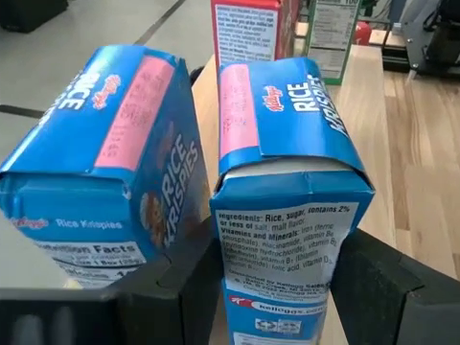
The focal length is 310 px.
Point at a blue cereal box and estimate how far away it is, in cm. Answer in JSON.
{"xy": [98, 188], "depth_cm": 7.9}
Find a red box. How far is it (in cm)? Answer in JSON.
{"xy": [253, 23], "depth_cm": 17.8}
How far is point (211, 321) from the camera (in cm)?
8.3
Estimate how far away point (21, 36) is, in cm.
255.5
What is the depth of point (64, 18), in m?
2.81
